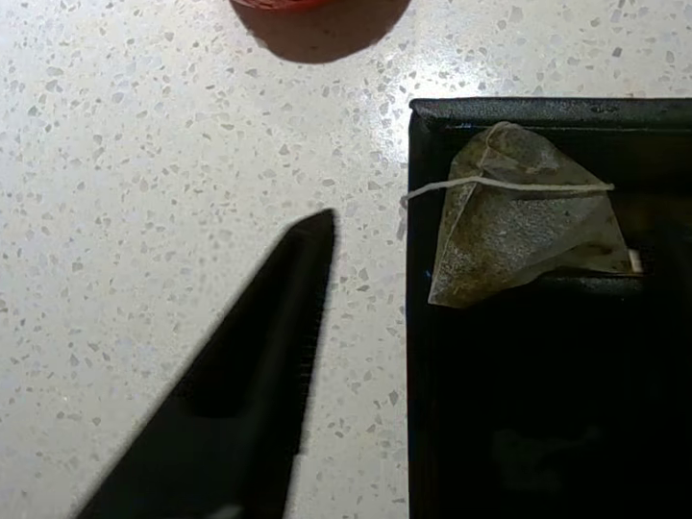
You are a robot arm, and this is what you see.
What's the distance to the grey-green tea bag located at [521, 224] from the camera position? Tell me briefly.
Close to 12.3 cm.

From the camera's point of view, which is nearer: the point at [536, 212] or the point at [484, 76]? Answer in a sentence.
The point at [536, 212] sits closer.

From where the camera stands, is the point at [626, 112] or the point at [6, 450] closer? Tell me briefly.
The point at [626, 112], by the look of it.

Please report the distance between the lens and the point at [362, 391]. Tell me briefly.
Looks like 22.9 cm.

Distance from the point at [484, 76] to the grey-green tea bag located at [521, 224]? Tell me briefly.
Somewhere around 11.2 cm.

